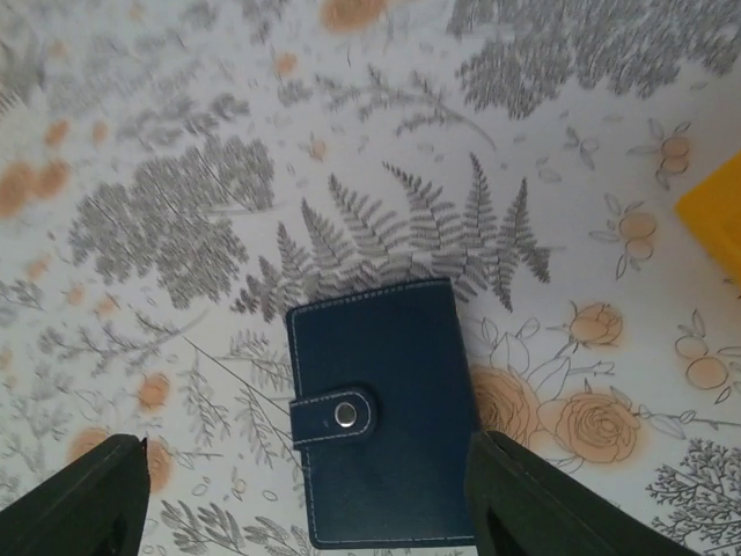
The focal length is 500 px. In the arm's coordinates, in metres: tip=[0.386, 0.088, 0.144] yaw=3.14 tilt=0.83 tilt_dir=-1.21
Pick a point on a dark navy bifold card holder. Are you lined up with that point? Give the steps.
Dark navy bifold card holder: at (383, 410)
Spot straight below the gripper: (421, 452)
Offset right in the image ~ -0.013 m
Offset up in the image ~ 0.017 m
Image right, in the arm's axes = (cos(yaw), sin(yaw)) = (cos(3.14), sin(3.14)) = (-1.000, 0.002)
Image up, in the arm's axes = (-sin(yaw), cos(yaw)) = (-0.002, -1.000)
Move = offset right * image right + offset up * image up = -0.013 * (-1.000, 0.002) + 0.017 * (-0.002, -1.000) = (0.013, -0.017) m
Goal = tip + move = (0.386, 0.088) + (0.013, -0.017) = (0.399, 0.071) m
Distance to move = sqrt(0.013**2 + (-0.017)**2) = 0.021 m
Lined up (within 0.02 m)? 0.021 >= 0.02, so no
